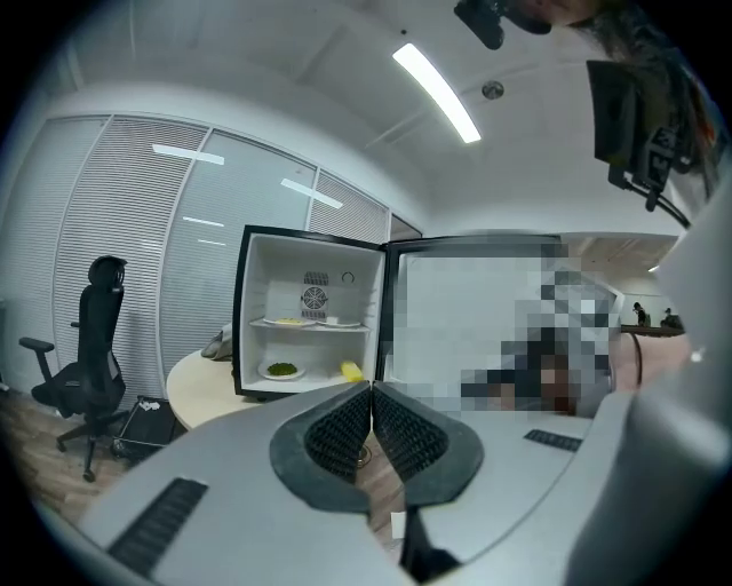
Which is nearest the camera out of the point at (381,220) and the point at (415,259)? Reply in plain English.
The point at (415,259) is the nearer one.

the depth at the fridge at (309,327)? Reply in plain English.
I'd say 47.3 cm.

Given the point at (224,412) and the point at (259,169), return the one closer to the camera. Reply in plain English.
Closer: the point at (224,412)

Of the point at (501,345) and the point at (295,231), which lies nearer to the camera? Reply in plain English.
That would be the point at (501,345).

